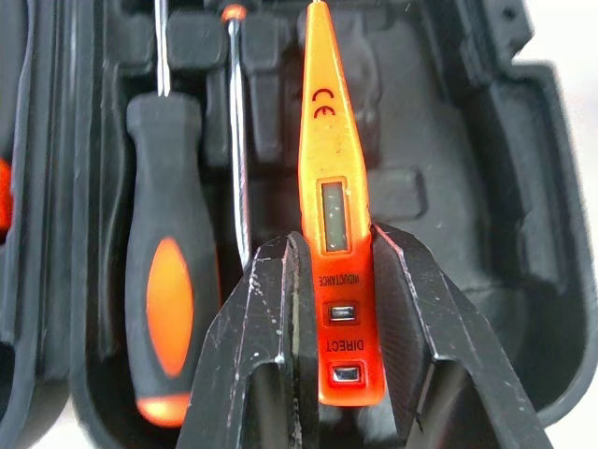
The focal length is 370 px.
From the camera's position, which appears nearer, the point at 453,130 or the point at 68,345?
the point at 68,345

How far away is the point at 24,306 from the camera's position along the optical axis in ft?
0.292

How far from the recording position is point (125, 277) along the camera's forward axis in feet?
0.309

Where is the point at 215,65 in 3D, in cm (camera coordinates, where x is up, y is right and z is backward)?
(4.8, -2.5, -11.2)

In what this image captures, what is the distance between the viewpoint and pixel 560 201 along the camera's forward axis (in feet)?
0.346

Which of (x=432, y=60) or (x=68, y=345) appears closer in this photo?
(x=68, y=345)

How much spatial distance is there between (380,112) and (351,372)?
8.4 cm

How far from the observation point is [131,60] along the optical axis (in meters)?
0.108

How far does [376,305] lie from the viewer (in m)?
0.090

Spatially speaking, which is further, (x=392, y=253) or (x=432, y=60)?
(x=432, y=60)

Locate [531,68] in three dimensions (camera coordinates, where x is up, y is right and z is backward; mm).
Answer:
(48, 71, -111)

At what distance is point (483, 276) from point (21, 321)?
0.128m

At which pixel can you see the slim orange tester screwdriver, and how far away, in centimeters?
(329, 187), 9.5 centimeters

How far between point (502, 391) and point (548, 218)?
75 mm

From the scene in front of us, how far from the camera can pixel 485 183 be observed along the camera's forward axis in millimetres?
121

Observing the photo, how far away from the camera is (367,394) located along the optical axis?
89 mm

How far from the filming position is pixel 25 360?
0.086 m

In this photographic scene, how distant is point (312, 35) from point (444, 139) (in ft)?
0.185
